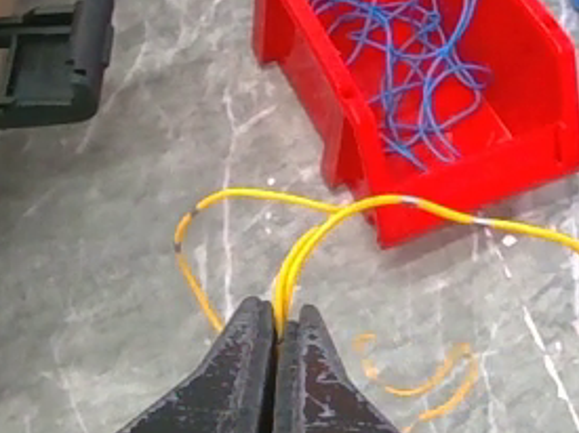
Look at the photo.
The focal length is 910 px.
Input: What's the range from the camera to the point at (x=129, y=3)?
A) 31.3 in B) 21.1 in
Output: B
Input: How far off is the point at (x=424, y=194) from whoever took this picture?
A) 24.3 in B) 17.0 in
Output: B
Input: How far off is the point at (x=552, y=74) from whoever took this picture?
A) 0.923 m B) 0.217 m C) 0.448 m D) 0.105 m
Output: C
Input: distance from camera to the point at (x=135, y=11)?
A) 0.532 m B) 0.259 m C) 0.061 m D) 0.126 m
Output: A
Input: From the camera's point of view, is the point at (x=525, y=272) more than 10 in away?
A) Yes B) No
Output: A
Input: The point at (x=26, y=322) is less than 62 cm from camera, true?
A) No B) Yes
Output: B
